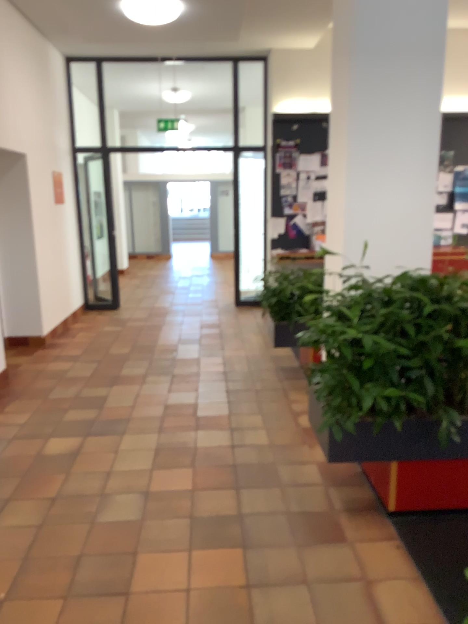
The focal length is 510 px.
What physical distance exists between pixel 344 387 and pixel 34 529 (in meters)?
1.70

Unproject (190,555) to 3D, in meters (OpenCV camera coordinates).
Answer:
(-0.20, 1.15, 2.34)

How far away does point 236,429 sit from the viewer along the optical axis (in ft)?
11.8

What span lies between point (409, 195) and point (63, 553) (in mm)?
2834

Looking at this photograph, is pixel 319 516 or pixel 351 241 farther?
pixel 351 241

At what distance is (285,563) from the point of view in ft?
7.48

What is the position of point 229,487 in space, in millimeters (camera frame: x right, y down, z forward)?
(-22, 1030, 2875)

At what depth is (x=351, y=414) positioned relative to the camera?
8.03ft

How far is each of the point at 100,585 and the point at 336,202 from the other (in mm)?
2496

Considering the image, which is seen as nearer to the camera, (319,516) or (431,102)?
(319,516)

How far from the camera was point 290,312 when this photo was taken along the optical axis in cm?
448

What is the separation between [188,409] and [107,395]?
0.76 metres

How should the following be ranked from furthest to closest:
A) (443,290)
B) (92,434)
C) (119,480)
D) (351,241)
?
(92,434), (351,241), (119,480), (443,290)

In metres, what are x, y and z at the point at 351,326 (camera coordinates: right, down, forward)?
(0.59, 0.11, 2.55)

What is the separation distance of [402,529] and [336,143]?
226cm

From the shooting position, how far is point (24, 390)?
4.34 m

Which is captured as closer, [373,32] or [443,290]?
[443,290]

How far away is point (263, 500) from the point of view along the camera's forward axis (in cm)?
276

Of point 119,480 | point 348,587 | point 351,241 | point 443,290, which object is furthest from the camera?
point 351,241

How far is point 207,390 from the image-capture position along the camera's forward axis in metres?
4.29

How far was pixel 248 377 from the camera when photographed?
4.53m

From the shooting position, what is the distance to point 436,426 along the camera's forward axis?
2.50 metres

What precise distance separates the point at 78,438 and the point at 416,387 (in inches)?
89.0
